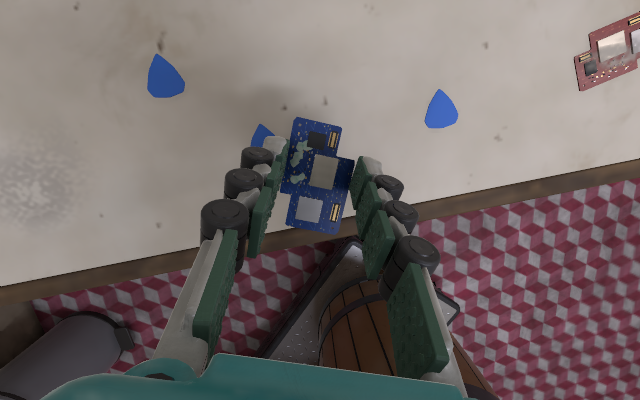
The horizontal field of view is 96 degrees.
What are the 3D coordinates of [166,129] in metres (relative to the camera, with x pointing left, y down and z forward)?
(0.115, -0.053, 0.217)

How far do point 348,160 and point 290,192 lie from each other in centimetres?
3.9

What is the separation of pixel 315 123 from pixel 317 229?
6.3 cm

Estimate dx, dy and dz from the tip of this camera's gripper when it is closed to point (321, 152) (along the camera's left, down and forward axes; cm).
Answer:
(-0.1, -1.8, 1.8)

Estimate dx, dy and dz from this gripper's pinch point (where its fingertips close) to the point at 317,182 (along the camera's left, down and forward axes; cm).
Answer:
(0.2, 0.0, 2.0)

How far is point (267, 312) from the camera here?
43.78 inches

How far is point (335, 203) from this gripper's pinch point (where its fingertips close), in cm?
2.8

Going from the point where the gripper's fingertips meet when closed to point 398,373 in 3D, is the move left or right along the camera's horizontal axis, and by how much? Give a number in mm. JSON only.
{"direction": "right", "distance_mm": 22}

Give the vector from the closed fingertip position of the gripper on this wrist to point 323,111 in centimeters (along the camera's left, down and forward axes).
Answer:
(-0.3, -5.8, 7.1)

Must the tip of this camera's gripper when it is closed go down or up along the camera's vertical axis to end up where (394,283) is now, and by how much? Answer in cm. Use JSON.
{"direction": "down", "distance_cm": 3.9}

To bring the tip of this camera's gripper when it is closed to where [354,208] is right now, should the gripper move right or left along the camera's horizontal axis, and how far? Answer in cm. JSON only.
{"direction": "right", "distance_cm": 1.8}

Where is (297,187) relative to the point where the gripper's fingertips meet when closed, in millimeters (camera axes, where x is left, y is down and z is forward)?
(13, 2, 21)

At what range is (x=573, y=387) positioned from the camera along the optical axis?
4.258ft

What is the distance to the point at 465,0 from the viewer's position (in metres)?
0.209

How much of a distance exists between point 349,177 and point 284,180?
38 millimetres

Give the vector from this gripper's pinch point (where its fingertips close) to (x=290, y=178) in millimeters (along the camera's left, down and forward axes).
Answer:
(17, -3, 19)

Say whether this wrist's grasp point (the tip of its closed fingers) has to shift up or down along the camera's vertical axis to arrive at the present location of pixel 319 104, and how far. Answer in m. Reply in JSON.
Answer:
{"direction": "up", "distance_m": 0.063}

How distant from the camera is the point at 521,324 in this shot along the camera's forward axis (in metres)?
1.200

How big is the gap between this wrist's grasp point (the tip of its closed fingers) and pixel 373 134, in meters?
0.098

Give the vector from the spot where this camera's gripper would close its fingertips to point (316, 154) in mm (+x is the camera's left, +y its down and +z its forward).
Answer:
(2, -16, 16)
